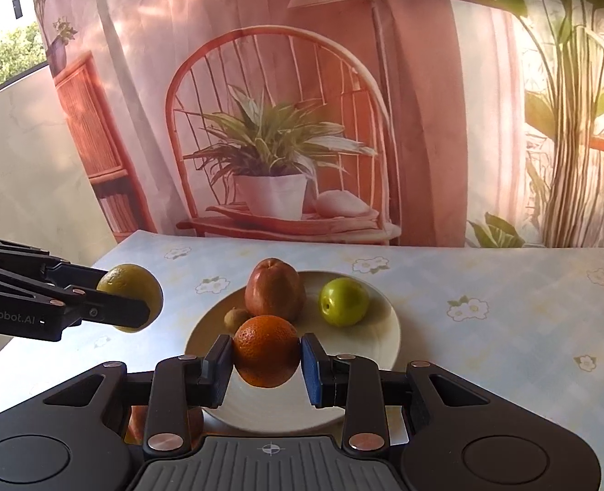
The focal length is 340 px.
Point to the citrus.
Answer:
(131, 283)

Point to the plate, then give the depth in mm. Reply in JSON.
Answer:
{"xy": [378, 335], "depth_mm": 306}

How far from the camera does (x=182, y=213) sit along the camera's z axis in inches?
28.59

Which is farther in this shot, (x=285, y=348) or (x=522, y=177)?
(x=522, y=177)

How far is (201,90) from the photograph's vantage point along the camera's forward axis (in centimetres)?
53.9

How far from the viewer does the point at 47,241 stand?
0.91 metres

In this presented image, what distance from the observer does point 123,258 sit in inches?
22.61

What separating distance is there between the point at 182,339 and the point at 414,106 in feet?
1.42

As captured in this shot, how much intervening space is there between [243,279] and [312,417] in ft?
0.79

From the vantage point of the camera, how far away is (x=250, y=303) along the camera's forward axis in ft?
1.10

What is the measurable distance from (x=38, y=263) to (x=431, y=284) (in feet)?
1.23

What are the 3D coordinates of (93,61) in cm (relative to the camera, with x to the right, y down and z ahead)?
(-43.1, -40.3, 55.6)

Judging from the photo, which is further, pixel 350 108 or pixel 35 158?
pixel 35 158

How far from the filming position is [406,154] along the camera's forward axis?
493 mm

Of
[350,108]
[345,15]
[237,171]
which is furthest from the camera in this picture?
[237,171]

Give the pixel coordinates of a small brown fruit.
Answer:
[235,316]

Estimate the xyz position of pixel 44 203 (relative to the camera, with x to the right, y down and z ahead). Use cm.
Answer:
(-81.6, -14.8, 86.9)

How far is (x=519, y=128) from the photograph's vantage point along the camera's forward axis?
1.326ft

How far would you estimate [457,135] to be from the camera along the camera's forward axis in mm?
450

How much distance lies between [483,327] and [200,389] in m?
0.29
